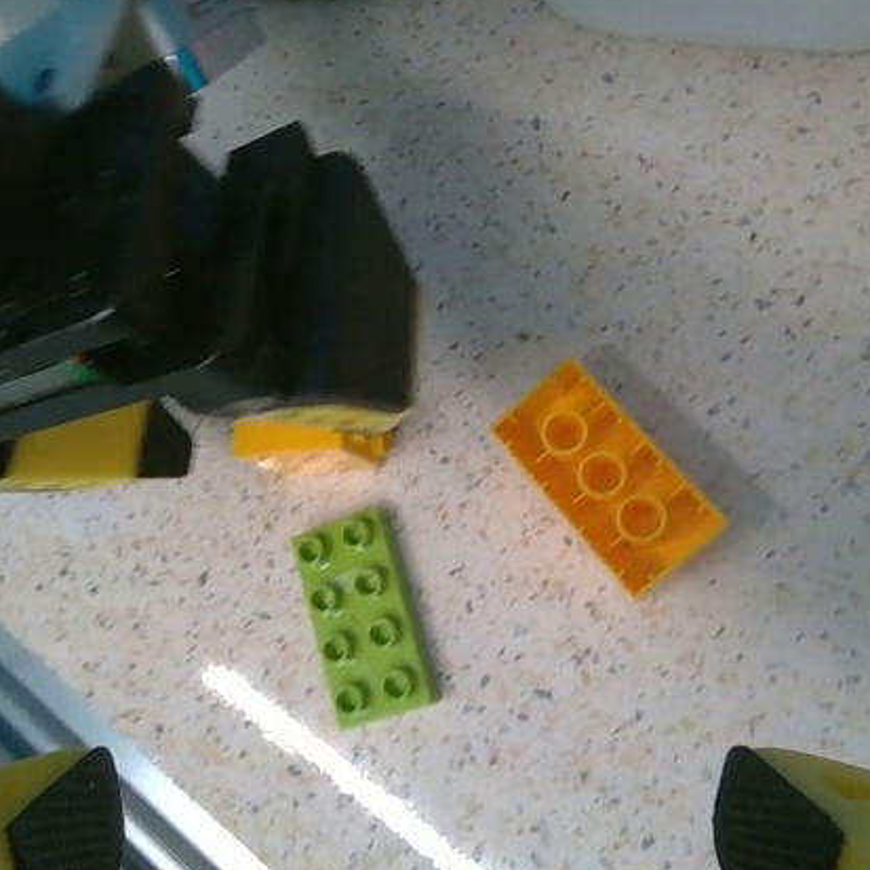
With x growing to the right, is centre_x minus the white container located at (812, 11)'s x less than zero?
yes

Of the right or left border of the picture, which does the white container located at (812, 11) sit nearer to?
right

